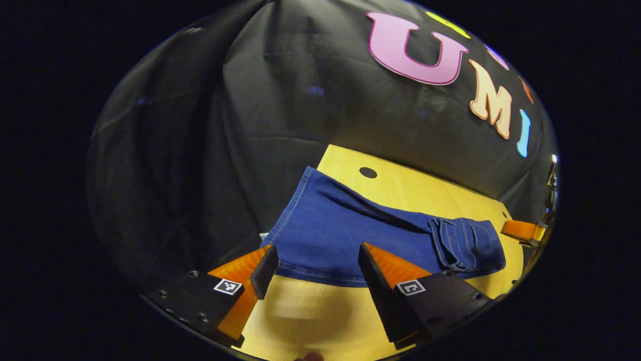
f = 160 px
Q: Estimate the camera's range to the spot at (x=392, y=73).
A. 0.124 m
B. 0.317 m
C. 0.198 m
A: B
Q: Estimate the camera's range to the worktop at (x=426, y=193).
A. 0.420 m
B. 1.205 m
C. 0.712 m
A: A
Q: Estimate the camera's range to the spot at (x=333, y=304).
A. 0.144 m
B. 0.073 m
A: A
